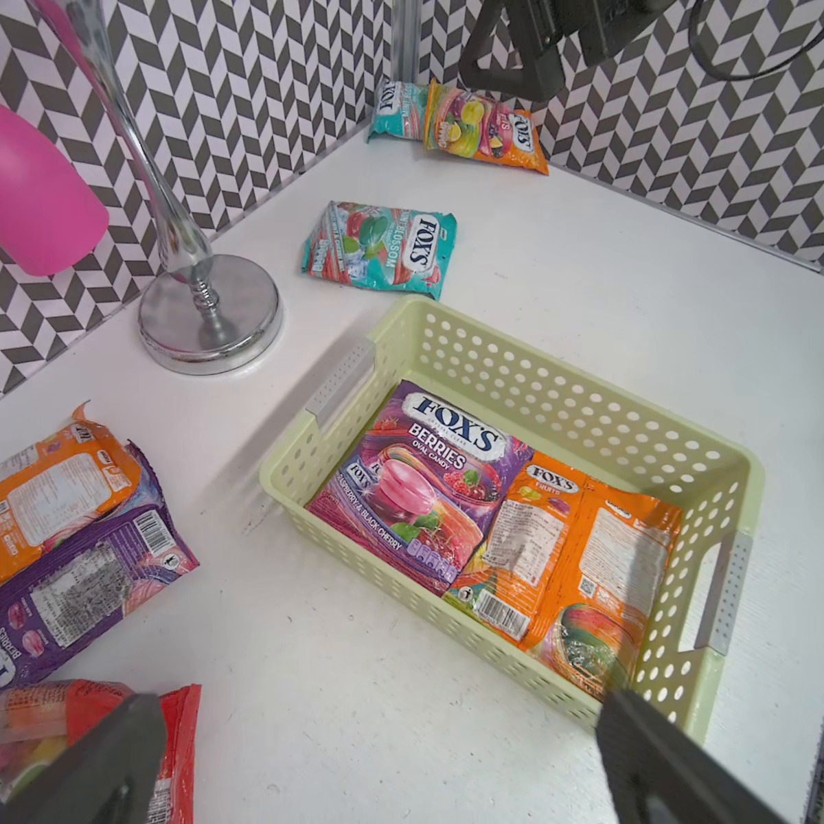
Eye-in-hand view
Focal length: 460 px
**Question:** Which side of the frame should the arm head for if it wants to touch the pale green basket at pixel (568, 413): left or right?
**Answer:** right

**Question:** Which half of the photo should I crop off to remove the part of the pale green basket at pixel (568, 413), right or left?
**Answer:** right

